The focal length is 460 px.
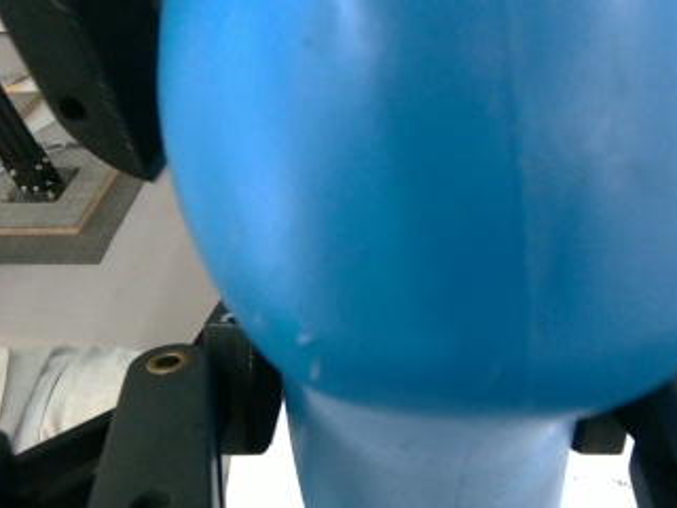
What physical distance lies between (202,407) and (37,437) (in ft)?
1.377

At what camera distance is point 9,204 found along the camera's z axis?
5.086 ft

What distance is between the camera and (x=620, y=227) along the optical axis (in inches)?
1.75

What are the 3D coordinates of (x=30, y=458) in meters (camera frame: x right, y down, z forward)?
(-0.044, 0.029, 0.067)

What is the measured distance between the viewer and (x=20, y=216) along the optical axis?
59.02 inches

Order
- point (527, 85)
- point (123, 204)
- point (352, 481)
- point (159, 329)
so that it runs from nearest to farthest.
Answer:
point (527, 85) < point (352, 481) < point (159, 329) < point (123, 204)

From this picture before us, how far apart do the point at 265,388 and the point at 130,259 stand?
4.599ft

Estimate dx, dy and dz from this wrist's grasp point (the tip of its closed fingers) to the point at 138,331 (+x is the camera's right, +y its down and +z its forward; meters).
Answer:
(-0.514, 0.187, 1.064)

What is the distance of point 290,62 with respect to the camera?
4.3 centimetres

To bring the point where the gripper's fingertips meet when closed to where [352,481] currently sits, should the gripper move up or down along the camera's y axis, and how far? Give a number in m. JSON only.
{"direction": "down", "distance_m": 0.030}

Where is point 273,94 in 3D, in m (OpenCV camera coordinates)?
(-0.006, -0.015, 0.044)

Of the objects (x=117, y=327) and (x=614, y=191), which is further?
(x=117, y=327)

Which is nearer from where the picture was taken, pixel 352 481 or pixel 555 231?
pixel 555 231

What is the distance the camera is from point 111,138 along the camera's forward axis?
0.063m

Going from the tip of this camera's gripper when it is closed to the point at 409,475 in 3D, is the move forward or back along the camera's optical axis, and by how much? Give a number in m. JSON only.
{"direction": "back", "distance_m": 0.045}

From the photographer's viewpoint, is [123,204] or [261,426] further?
[123,204]

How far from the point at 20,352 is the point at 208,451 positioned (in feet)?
1.639

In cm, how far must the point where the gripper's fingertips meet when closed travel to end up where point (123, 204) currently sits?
160.0

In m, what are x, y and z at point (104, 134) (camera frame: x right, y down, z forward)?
(-0.031, -0.016, 0.063)

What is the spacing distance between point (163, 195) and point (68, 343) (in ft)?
1.891

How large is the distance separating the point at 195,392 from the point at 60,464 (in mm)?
22

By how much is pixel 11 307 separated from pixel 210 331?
145.3 cm

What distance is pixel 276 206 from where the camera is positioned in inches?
1.82

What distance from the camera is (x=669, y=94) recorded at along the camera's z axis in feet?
0.140

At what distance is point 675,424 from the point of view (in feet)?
0.193

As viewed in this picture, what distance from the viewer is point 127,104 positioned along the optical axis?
0.206 feet

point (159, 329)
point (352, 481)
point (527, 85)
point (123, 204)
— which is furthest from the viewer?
point (123, 204)
